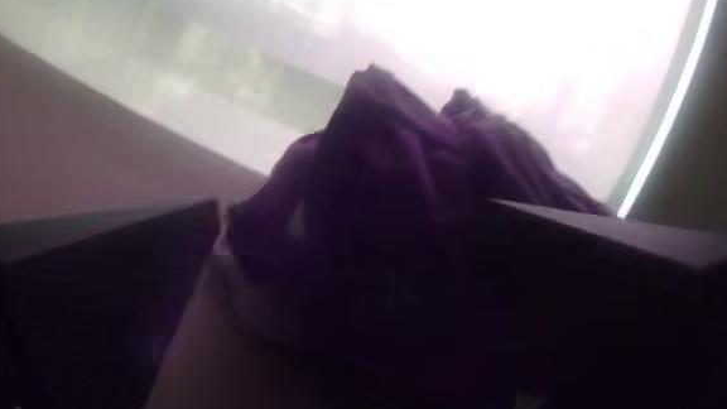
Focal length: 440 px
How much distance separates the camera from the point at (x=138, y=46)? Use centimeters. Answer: Approx. 61.2 centimeters.
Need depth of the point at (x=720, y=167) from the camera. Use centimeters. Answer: Approx. 56.6 centimeters.
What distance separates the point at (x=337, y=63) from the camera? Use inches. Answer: Approx. 24.8 inches.
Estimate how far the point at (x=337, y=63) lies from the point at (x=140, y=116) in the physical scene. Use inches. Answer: Approx. 11.9 inches.
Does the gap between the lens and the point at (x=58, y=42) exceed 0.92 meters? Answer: Nope.
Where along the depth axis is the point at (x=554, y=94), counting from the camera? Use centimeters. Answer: Approx. 65.3 centimeters.
